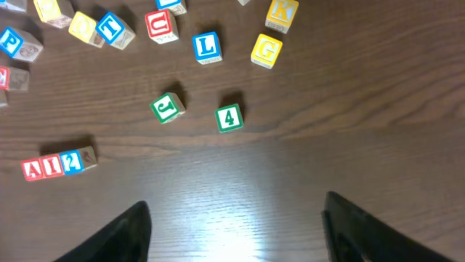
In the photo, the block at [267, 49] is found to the right of the gripper.
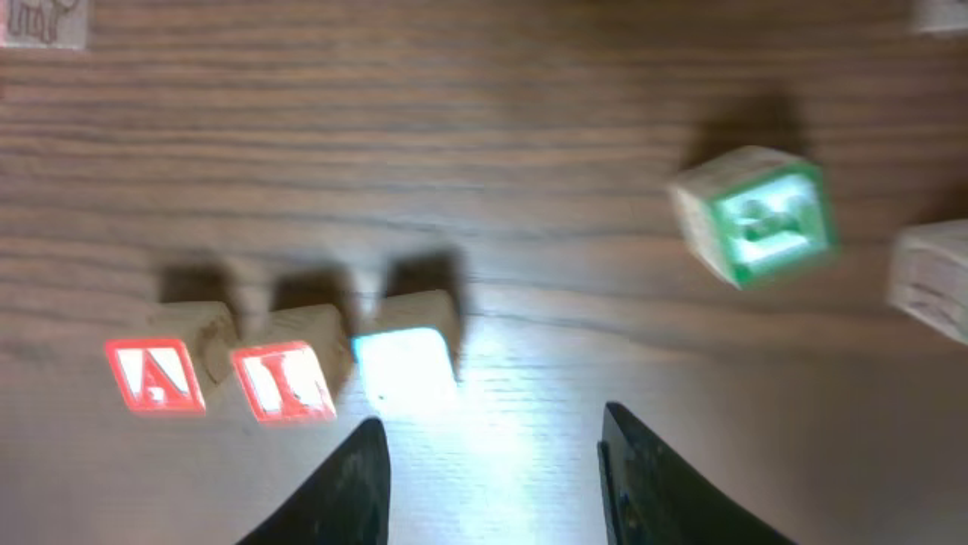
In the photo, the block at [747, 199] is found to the right of the gripper.
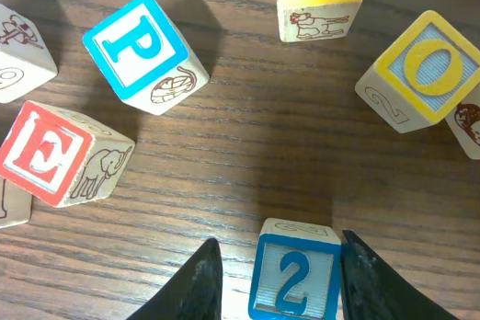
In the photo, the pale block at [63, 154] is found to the left of the gripper.
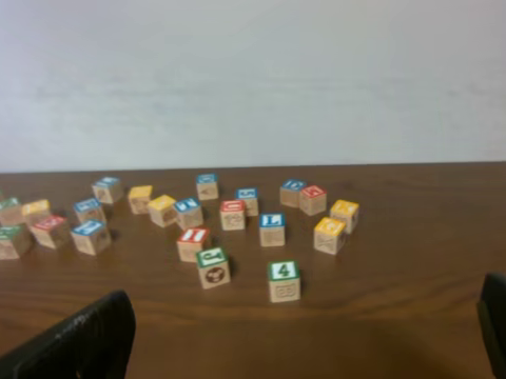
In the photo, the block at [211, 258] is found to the left of the gripper.
